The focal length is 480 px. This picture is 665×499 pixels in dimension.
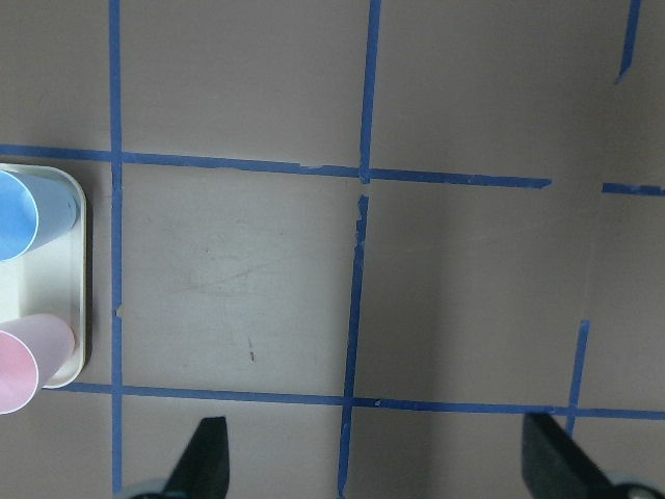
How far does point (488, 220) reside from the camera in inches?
18.99

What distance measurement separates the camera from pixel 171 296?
0.489 meters

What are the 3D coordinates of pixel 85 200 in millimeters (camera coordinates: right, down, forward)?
(-242, -50, 468)

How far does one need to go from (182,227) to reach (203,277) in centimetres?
5.4

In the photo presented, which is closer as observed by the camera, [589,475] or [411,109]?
[589,475]

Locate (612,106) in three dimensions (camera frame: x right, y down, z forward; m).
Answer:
(0.269, -0.141, 0.467)

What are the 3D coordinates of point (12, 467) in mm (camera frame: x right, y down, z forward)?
(-347, 233, 515)

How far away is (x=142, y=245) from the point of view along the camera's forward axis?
0.480 meters

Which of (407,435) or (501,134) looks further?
(407,435)

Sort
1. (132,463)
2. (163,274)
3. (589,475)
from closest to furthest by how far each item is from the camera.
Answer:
(589,475) → (163,274) → (132,463)

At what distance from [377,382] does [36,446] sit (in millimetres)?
370

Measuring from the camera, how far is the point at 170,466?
0.518 meters

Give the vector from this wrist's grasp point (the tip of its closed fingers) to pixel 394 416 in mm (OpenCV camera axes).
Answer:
(50, 119, 354)

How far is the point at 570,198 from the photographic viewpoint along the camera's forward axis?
1.576 ft

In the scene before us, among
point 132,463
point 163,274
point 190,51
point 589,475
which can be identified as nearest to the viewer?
point 589,475

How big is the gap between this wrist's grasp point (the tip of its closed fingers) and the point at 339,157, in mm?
343

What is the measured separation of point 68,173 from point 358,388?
36.2cm

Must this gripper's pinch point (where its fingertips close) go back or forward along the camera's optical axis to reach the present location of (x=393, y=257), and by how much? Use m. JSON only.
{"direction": "forward", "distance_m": 0.326}

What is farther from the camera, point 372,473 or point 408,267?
point 372,473

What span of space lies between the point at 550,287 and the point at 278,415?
0.312 metres

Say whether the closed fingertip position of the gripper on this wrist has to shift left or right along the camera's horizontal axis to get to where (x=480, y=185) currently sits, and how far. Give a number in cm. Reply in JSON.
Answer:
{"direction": "right", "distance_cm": 13.1}

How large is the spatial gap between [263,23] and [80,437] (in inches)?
18.19

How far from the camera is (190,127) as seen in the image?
18.20 inches

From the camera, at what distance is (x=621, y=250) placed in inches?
19.29

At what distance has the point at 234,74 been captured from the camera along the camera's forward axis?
455 millimetres

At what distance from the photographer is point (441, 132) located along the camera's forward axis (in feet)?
1.533

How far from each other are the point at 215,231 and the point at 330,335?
158 mm
